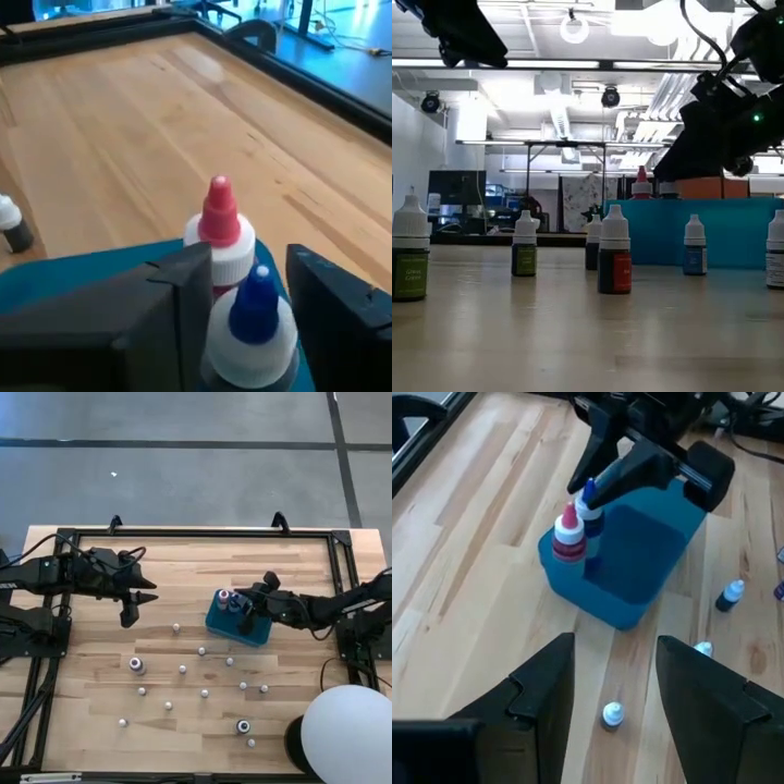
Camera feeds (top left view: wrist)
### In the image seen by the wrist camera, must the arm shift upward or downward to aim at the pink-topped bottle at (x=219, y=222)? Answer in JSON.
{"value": "up"}

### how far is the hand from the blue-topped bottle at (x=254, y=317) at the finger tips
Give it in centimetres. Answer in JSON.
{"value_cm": 2.5}

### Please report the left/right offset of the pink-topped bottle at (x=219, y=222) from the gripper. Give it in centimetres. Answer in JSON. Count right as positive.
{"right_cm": -1.1}

